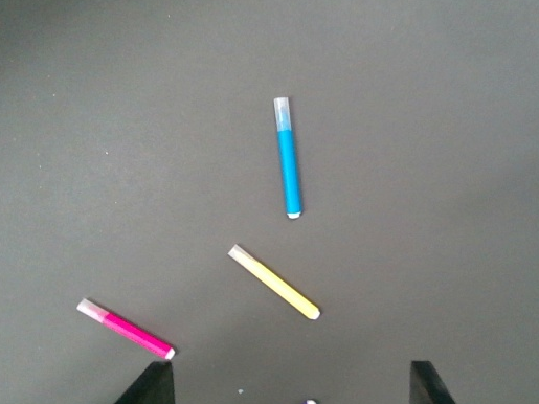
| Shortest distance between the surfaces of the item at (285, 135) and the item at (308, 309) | 67 millimeters |
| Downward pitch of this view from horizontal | 77 deg |
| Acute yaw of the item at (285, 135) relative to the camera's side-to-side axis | 83 deg |
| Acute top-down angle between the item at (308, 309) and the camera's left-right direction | 38 deg |
